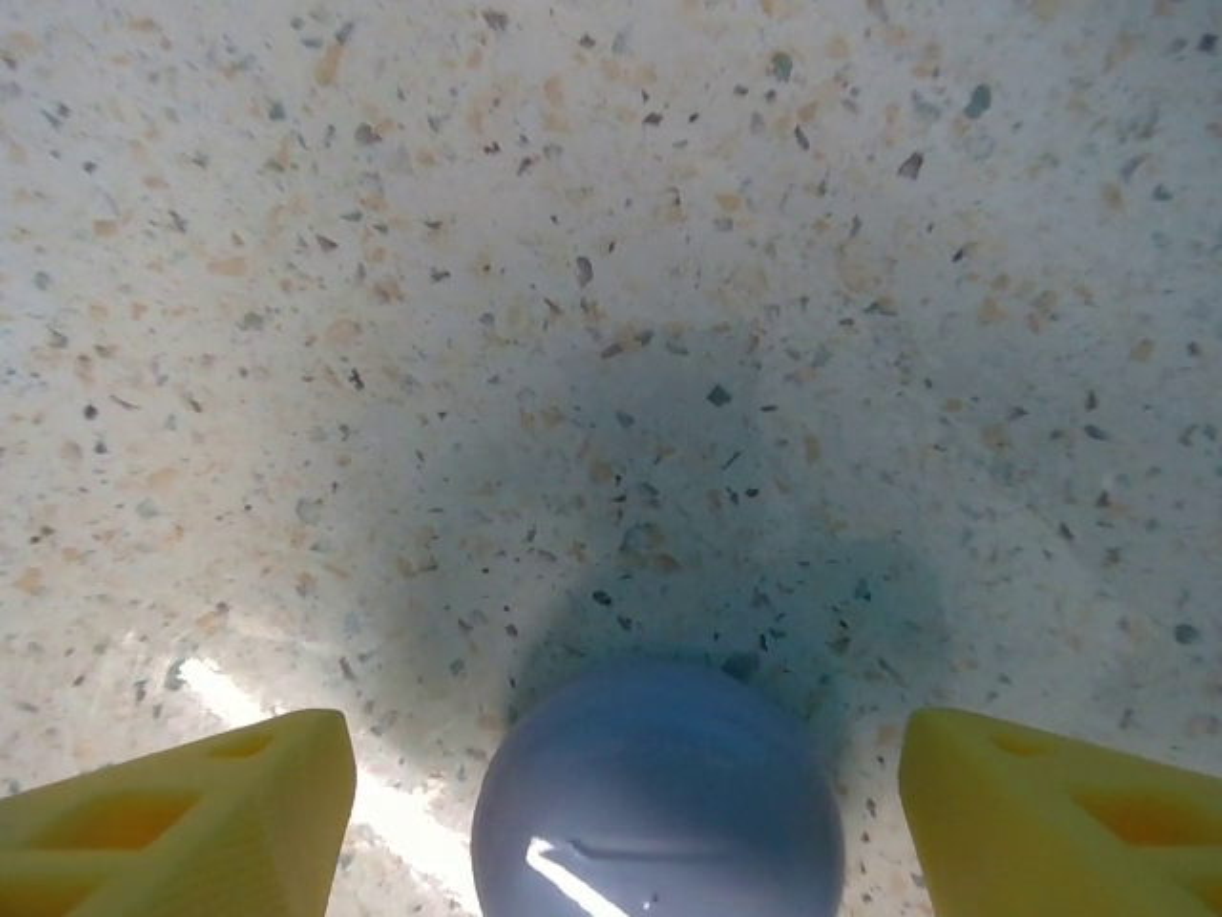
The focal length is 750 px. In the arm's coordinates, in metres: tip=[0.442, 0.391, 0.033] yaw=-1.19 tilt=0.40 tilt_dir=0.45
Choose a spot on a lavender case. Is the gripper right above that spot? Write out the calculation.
Lavender case: pixel (659, 822)
Where the gripper would land: (624, 743)
Offset right in the image ≈ 0.004 m
Offset up in the image ≈ -0.009 m
Image right, in the arm's axes = (cos(yaw), sin(yaw)) = (cos(-1.19), sin(-1.19)) = (0.372, -0.928)
Image up, in the arm's axes = (-sin(yaw), cos(yaw)) = (0.928, 0.372)
Move = offset right × image right + offset up × image up = 0.004 × (0.372, -0.928) + (-0.009) × (0.928, 0.372) = (-0.007, -0.007) m
Goal = tip + move = (0.442, 0.391) + (-0.007, -0.007) = (0.435, 0.384) m
Length of the move = √((-0.007)² + (-0.007)²) = 0.010 m
Lined up (within 0.02 m)? 0.010 < 0.02, so yes
